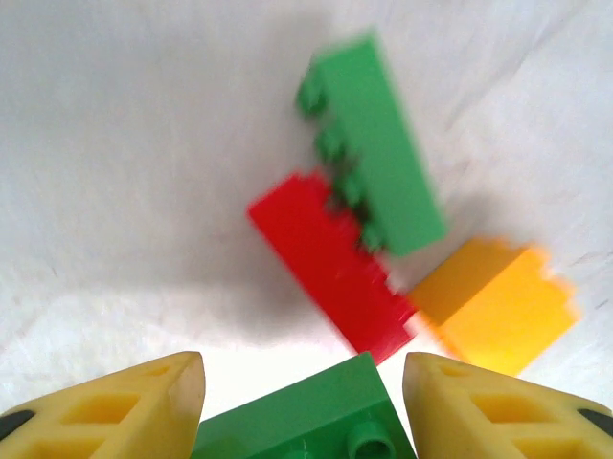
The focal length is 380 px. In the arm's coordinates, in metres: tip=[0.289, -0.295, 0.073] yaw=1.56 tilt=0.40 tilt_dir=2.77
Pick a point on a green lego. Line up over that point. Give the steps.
Green lego: pixel (306, 425)
Where the gripper would land: (304, 372)
Error right in the image ≈ -0.002 m
Error up in the image ≈ -0.006 m
Image right, in the arm's axes = (cos(yaw), sin(yaw)) = (cos(1.56), sin(1.56)) = (0.011, 1.000)
Image up, in the arm's axes = (-sin(yaw), cos(yaw)) = (-1.000, 0.011)
Move = error right × image right + error up × image up = -0.002 × (0.011, 1.000) + (-0.006) × (-1.000, 0.011) = (0.006, -0.002) m
Target = tip + move = (0.289, -0.295) + (0.006, -0.002) = (0.295, -0.297) m
Distance to move = √(0.006² + (-0.002)²) = 0.006 m
Lined up to begin with (within 0.02 m)? 0.006 < 0.02, so yes
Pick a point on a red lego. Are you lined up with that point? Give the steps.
Red lego: pixel (330, 263)
Where the gripper would land: (304, 372)
Error right in the image ≈ 0.011 m
Error up in the image ≈ 0.024 m
Image right, in the arm's axes = (cos(yaw), sin(yaw)) = (cos(1.56), sin(1.56)) = (0.011, 1.000)
Image up, in the arm's axes = (-sin(yaw), cos(yaw)) = (-1.000, 0.011)
Move = error right × image right + error up × image up = 0.011 × (0.011, 1.000) + 0.024 × (-1.000, 0.011) = (-0.024, 0.011) m
Target = tip + move = (0.289, -0.295) + (-0.024, 0.011) = (0.265, -0.284) m
Distance to move = √((-0.024)² + 0.011²) = 0.026 m
Lined up (within 0.02 m)? 0.026 ≥ 0.02, so no
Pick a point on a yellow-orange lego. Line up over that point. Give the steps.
Yellow-orange lego: pixel (493, 301)
Where the gripper would land: (304, 372)
Error right in the image ≈ 0.063 m
Error up in the image ≈ 0.011 m
Image right, in the arm's axes = (cos(yaw), sin(yaw)) = (cos(1.56), sin(1.56)) = (0.011, 1.000)
Image up, in the arm's axes = (-sin(yaw), cos(yaw)) = (-1.000, 0.011)
Move = error right × image right + error up × image up = 0.063 × (0.011, 1.000) + 0.011 × (-1.000, 0.011) = (-0.010, 0.063) m
Target = tip + move = (0.289, -0.295) + (-0.010, 0.063) = (0.279, -0.232) m
Distance to move = √((-0.010)² + 0.063²) = 0.064 m
Lined up to begin with (within 0.02 m)? 0.064 ≥ 0.02, so no
